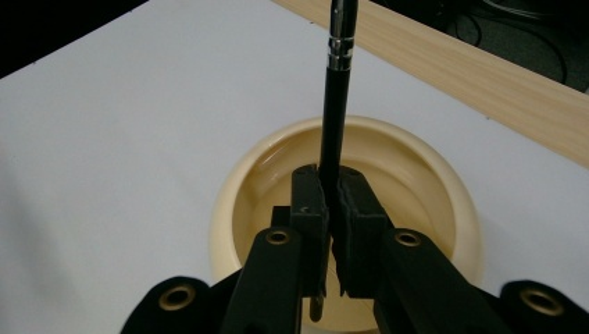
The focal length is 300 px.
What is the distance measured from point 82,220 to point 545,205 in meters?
0.333

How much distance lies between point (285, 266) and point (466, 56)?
0.293 metres

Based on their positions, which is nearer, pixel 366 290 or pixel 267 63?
pixel 366 290

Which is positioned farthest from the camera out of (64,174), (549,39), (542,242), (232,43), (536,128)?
(549,39)

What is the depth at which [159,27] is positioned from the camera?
352 millimetres

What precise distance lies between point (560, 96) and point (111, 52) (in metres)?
0.441

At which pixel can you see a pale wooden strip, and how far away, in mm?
[486, 77], 258 mm

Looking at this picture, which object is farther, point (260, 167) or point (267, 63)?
point (267, 63)

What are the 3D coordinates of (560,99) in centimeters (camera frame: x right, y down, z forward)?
(21.6, -5.5, 24.2)

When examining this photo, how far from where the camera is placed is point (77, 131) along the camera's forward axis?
0.285 meters

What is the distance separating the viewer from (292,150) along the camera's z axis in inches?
5.50

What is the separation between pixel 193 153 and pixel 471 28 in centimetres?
147.7

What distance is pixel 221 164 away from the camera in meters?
0.241

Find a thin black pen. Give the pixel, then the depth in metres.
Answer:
(336, 105), 0.084 metres

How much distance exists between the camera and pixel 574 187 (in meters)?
0.201

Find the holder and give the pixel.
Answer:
[429, 188]

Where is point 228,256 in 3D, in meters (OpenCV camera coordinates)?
(-0.023, 0.031, 0.106)

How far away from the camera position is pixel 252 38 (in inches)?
12.41

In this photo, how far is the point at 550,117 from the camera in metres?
0.234

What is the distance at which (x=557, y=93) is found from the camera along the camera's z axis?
24.6 cm
